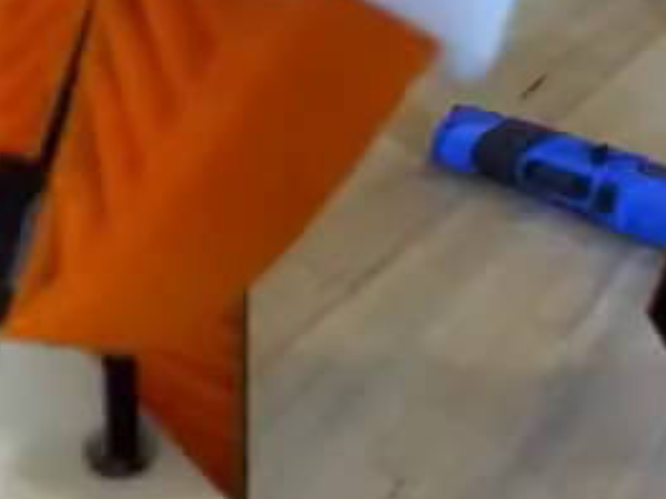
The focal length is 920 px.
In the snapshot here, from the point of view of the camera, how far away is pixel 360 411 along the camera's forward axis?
1.309 ft

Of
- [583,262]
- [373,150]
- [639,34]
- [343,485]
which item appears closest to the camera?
[343,485]

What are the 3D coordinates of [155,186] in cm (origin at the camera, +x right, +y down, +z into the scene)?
(-1.8, -0.6, 9.0)

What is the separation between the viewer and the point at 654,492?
39.9 cm

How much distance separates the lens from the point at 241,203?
0.305 ft

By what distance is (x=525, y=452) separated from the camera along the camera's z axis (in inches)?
15.80

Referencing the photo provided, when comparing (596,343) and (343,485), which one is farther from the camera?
(596,343)

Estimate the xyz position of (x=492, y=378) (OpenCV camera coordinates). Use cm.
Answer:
(7.2, 5.9, 43.2)

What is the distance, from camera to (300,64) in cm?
8.4

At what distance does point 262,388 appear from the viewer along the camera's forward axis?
39.6cm

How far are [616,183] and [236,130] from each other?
46.6 cm

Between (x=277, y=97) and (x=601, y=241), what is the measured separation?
1.580 feet

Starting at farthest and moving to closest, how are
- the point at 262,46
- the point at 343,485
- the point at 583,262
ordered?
the point at 583,262 > the point at 343,485 > the point at 262,46

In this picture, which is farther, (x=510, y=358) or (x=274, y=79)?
(x=510, y=358)

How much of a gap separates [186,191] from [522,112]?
0.58 m

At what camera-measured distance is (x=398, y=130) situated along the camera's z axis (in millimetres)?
597

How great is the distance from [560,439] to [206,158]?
353 millimetres

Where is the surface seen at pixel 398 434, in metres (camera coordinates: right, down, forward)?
(0.027, 0.077, 0.393)

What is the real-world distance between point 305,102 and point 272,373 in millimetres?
326

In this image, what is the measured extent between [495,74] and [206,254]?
622mm

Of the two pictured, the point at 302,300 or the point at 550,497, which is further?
the point at 302,300

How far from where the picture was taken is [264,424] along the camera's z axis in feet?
1.25

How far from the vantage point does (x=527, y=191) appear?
1.795ft
